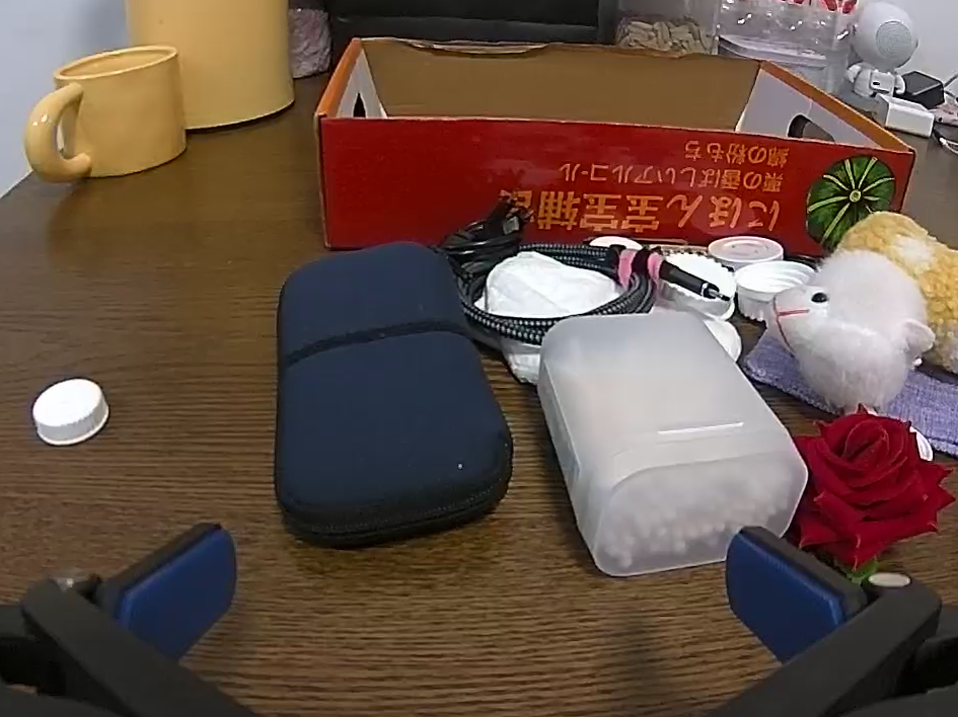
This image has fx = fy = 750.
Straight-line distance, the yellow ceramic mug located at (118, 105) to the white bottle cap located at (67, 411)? I'd say 29.9 cm.
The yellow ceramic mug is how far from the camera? Roughly 45.7 cm.
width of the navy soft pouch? My estimate is 6.9 cm.
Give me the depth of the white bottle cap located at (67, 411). 25.1 cm from the camera.
